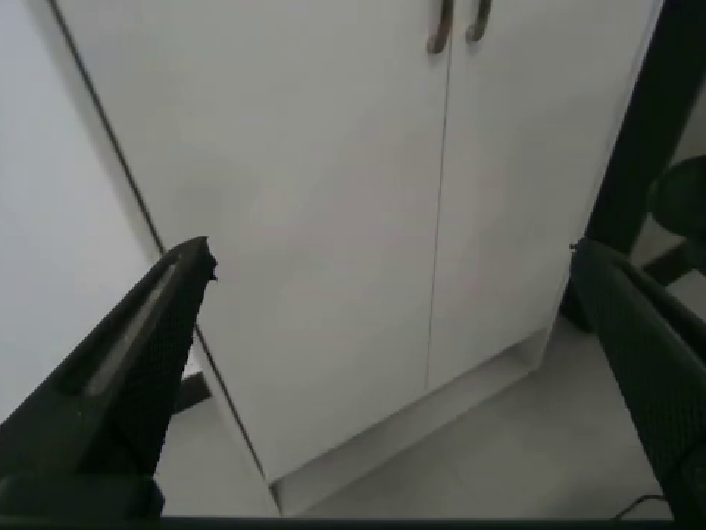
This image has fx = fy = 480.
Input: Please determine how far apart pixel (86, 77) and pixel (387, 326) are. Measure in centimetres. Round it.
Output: 27 centimetres.
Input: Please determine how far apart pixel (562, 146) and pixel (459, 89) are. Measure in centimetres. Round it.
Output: 14 centimetres.
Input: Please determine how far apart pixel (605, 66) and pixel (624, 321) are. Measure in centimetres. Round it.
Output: 33 centimetres.
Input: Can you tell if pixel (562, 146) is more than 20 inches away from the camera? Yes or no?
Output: No.
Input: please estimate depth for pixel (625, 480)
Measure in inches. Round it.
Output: 25 inches.
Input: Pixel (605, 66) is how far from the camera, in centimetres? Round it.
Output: 36 centimetres.
